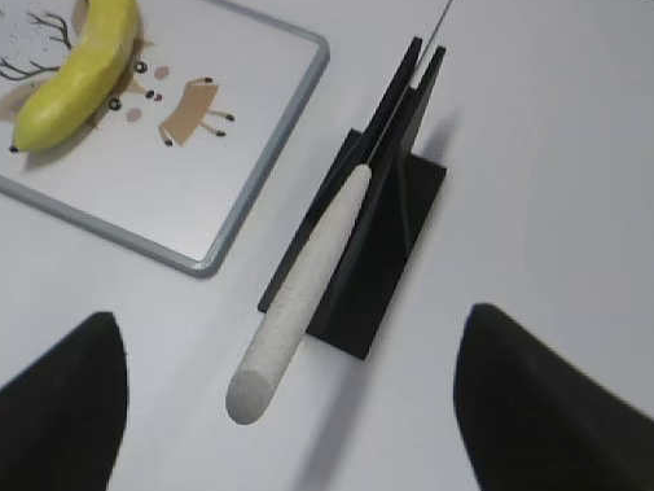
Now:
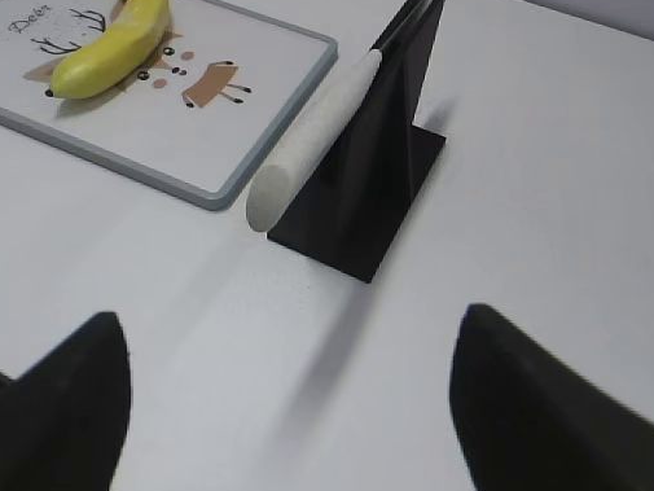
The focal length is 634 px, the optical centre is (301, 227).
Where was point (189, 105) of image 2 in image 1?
[167, 143]
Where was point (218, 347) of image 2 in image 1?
[213, 444]
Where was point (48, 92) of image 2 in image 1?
[13, 148]
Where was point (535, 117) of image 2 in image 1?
[546, 132]
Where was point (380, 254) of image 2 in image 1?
[375, 325]
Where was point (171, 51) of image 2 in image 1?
[144, 67]
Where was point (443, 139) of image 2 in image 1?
[443, 171]
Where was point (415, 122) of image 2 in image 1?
[413, 151]
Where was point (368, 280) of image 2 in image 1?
[363, 356]
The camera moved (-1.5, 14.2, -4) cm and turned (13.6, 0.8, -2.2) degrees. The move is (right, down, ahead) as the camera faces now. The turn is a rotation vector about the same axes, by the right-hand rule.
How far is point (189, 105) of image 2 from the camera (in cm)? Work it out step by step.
In image 1: (167, 143)
Lens distortion: small
Without the rotation = (167, 143) rotated by (-13.6, -0.8, 2.2) degrees = (159, 289)
Shift in y = 289 - 105 = 184 px
Pixels from centre = 289 - 227 = 62 px
Depth = (focal length * move down - pixels from centre * move ahead) / shift = (634 * 14.2 - 62 * (-4)) / 184 = (9002.8 - (-248)) / 184 = 9250.8 / 184 = 50.3 cm
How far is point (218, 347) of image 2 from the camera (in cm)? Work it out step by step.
In image 1: (213, 444)
Lens distortion: small
Without the rotation = (213, 444) rotated by (-13.6, -0.8, 2.2) degrees = (180, 627)
Shift in y = 627 - 347 = 280 px
Pixels from centre = 627 - 227 = 400 px
Depth = (focal length * move down - pixels from centre * move ahead) / shift = (634 * 14.2 - 400 * (-4)) / 280 = (9002.8 - (-1600)) / 280 = 10602.8 / 280 = 37.9 cm
